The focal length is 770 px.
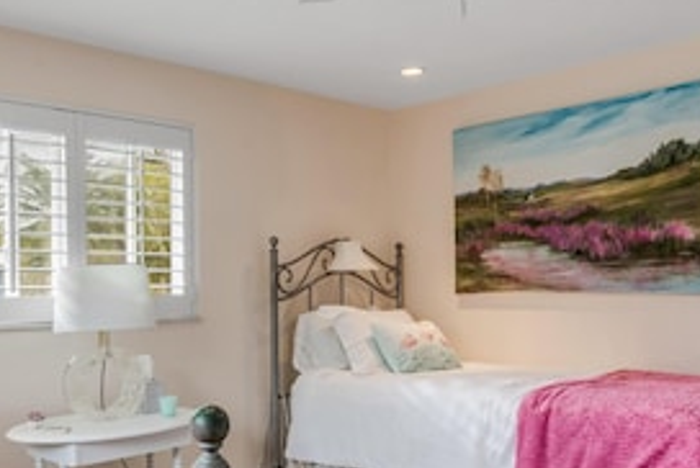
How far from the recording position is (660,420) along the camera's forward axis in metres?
2.71

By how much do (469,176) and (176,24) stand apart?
2.00 metres

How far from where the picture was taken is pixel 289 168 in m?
4.33

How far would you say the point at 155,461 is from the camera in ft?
11.6

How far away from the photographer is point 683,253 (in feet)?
12.6

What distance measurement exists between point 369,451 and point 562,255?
148cm

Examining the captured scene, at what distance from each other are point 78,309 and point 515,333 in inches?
96.7

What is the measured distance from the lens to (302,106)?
14.6 ft

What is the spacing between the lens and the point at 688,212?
12.6ft

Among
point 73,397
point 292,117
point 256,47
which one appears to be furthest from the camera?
point 292,117

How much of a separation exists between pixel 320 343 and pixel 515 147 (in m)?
1.48

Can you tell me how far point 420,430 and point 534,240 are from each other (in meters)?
1.42

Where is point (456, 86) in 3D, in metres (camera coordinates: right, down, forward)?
(0.54, -0.80, 4.49)

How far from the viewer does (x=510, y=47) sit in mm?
3853

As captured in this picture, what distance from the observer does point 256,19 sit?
3.24 metres

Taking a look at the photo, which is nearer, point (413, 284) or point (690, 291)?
point (690, 291)

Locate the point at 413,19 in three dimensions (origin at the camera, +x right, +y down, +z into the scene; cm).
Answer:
(23, -88, 336)

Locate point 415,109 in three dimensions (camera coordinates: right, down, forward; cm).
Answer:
(35, -75, 489)

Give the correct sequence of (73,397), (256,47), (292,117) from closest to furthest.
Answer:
(73,397)
(256,47)
(292,117)

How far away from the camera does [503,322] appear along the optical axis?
14.5ft

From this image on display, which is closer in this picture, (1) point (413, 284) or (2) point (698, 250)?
(2) point (698, 250)

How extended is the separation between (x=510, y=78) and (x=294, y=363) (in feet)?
6.25

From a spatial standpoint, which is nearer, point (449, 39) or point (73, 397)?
point (73, 397)
